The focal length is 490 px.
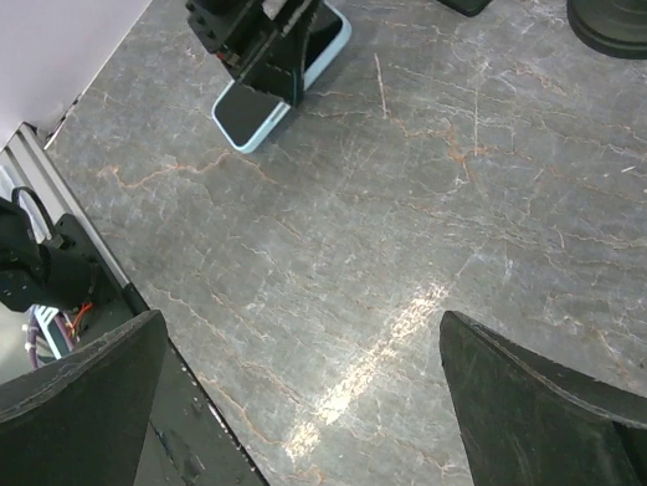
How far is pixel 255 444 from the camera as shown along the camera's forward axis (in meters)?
0.400

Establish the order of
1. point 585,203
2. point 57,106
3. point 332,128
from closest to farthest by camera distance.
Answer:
point 585,203
point 332,128
point 57,106

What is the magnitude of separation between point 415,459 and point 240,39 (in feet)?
1.086

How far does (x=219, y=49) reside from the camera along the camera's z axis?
1.190 feet

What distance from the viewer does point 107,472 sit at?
0.104 metres

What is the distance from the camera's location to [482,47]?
1.340 feet

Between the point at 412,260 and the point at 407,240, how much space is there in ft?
0.056

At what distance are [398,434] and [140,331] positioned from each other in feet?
0.903

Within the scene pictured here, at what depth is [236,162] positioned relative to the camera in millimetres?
492

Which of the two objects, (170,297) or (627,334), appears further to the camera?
(170,297)

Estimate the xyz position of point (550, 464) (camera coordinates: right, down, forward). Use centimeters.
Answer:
(3.9, 3.8, 8.3)

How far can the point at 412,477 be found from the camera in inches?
13.43

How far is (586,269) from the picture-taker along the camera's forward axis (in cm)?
33.1

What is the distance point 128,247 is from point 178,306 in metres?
0.105

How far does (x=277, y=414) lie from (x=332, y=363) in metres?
0.064

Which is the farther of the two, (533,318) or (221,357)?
(221,357)

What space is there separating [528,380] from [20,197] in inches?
28.12

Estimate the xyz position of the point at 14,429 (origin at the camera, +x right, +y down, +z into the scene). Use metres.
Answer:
(-0.047, 0.028, 0.071)

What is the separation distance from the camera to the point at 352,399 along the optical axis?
37.5cm

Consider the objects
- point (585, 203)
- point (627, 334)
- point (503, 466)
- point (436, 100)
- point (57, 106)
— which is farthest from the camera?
point (57, 106)

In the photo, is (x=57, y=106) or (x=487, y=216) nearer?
(x=487, y=216)

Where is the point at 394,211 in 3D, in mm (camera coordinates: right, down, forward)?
(58, -25, 403)

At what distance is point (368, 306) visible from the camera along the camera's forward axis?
0.391 metres
